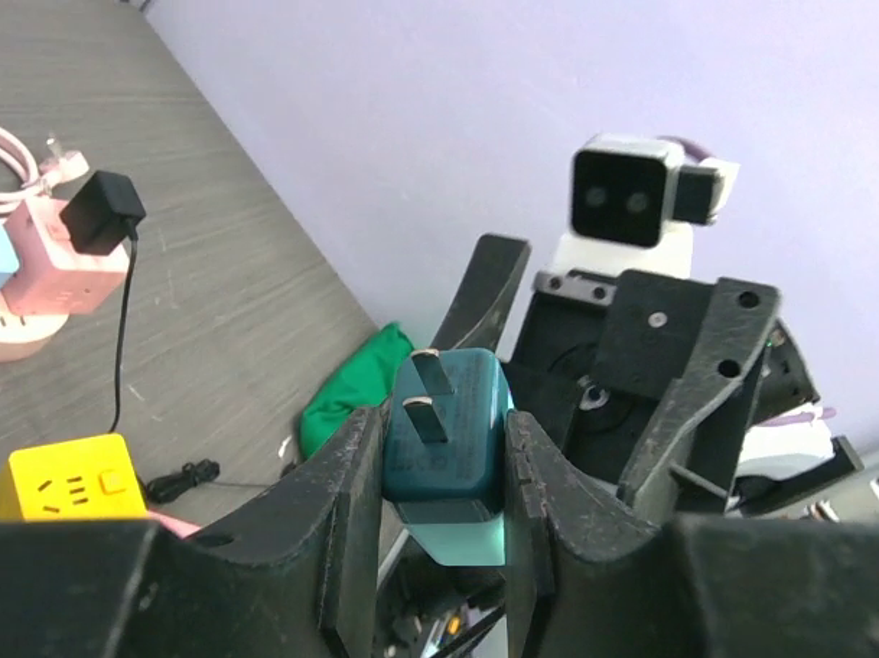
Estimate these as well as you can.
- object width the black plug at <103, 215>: 5.3 centimeters
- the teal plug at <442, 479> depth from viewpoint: 13.3 centimeters
